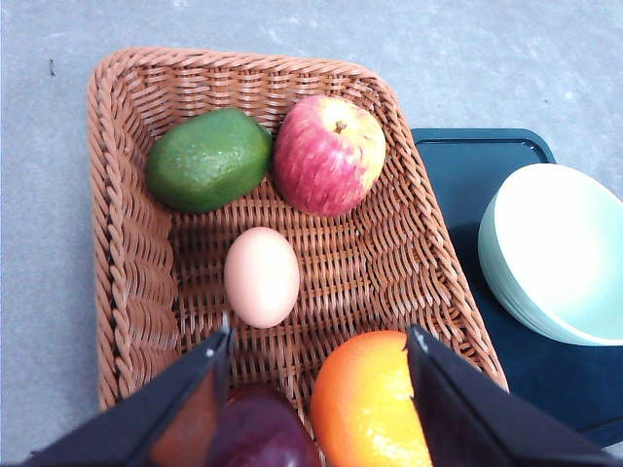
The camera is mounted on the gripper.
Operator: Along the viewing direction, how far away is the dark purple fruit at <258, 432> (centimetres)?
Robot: 19.0
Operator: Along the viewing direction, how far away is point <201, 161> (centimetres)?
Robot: 24.8
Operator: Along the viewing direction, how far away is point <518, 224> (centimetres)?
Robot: 36.2
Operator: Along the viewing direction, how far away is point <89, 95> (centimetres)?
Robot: 24.5
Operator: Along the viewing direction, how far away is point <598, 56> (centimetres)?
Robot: 55.8
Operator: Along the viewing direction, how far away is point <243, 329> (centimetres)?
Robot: 26.7
